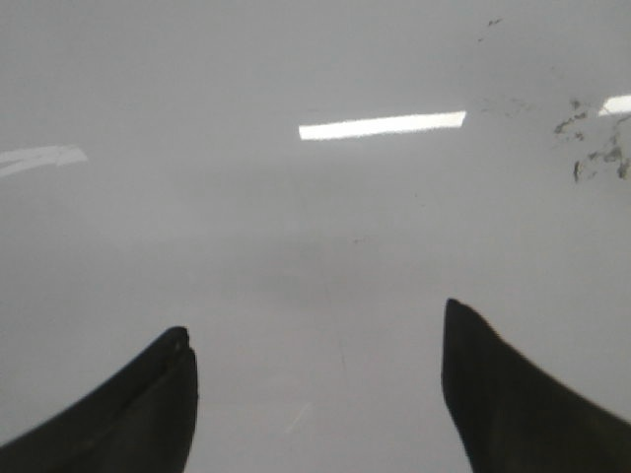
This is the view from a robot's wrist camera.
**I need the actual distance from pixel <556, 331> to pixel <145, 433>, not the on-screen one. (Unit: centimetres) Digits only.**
34.0

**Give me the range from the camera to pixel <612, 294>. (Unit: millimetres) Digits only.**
347

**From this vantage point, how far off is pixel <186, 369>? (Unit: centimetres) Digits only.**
10.7

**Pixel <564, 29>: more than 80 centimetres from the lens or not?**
No

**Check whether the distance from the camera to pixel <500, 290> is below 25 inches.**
Yes

